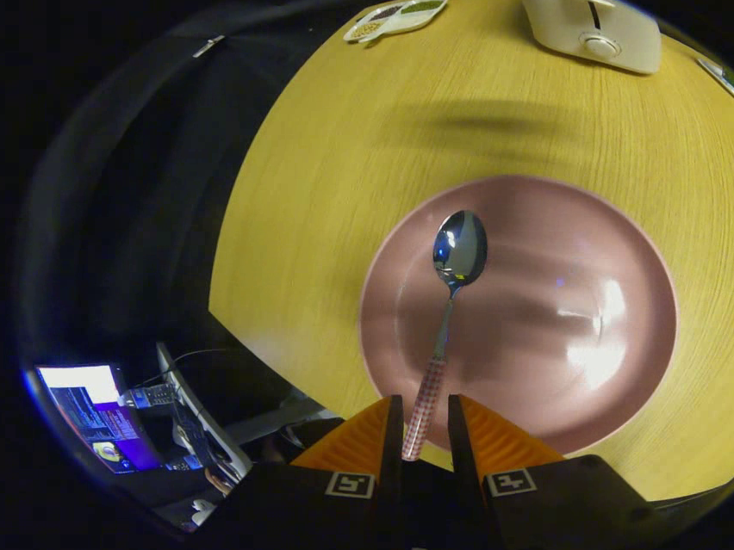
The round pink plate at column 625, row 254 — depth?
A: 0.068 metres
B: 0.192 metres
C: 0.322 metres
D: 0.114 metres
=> D: 0.114 metres
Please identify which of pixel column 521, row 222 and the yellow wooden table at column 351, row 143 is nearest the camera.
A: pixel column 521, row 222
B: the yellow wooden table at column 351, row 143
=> A: pixel column 521, row 222
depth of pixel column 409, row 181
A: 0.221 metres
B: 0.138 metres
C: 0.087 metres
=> A: 0.221 metres
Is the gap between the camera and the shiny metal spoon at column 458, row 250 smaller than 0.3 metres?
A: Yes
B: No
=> A: Yes
